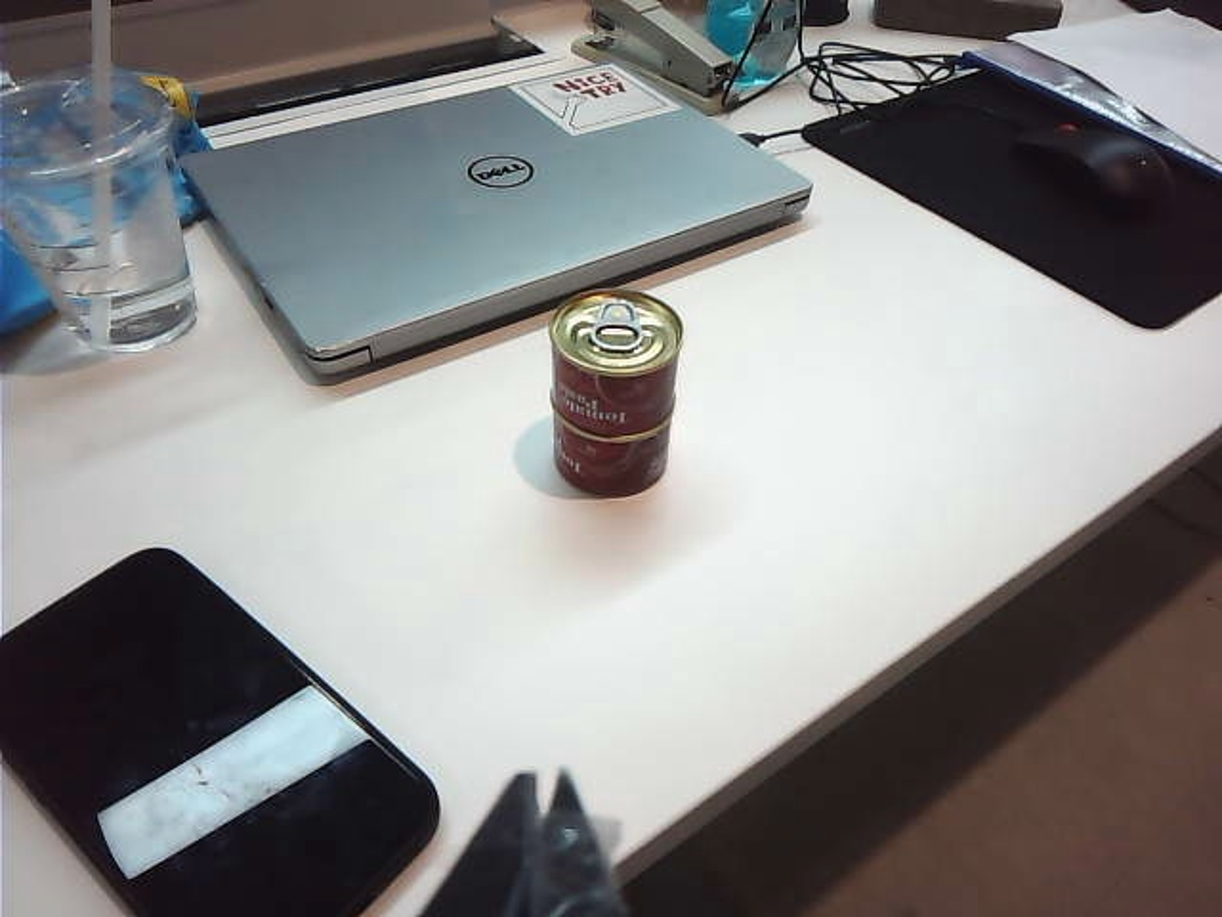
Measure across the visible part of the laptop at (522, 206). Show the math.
Real size ≈ 32.3 cm
Edge pixels: (249, 269), (761, 152)
Apparent size = √((761 - 249)² + (269 - 152)²) = 525 px
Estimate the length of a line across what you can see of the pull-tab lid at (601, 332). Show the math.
Real size ≈ 5.2 cm
Edge pixels: (550, 332), (680, 332)
Apparent size = 680 - 550 = 130 px
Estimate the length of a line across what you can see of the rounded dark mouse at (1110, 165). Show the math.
Real size ≈ 9.5 cm
Edge pixels: (1040, 130), (1168, 194)
Apparent size = √((1168 - 1040)² + (194 - 130)²) = 143 px
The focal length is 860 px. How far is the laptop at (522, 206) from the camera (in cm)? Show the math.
Distance = focal length × real size / apparent size = 860 × 32.3 / 525 = 52.9 cm
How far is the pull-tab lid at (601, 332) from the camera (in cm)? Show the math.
Distance = focal length × real size / apparent size = 860 × 5.2 / 130 = 34.4 cm
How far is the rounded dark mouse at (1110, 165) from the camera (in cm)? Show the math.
Distance = focal length × real size / apparent size = 860 × 9.5 / 143 = 57.1 cm
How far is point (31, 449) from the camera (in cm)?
38.5
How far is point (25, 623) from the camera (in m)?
0.310
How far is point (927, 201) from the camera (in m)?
0.572
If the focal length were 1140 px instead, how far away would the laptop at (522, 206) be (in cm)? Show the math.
Distance = focal length × real size / apparent size = 1140 × 32.3 / 525 = 70.1 cm
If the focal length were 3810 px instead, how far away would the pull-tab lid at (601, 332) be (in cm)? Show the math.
Distance = focal length × real size / apparent size = 3810 × 5.2 / 130 = 152.4 cm
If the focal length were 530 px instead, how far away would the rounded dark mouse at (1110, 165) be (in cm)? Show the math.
Distance = focal length × real size / apparent size = 530 × 9.5 / 143 = 35.2 cm
